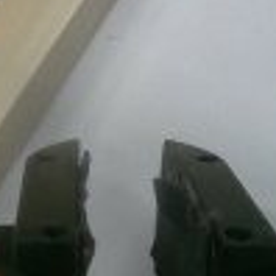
Looking through the camera, the point at (43, 34) is about 14.8 cm away.
The distance between the lens and the point at (21, 260) is 7.5 cm.
distance from the point at (21, 260) to the point at (43, 34) is roughly 8.3 cm
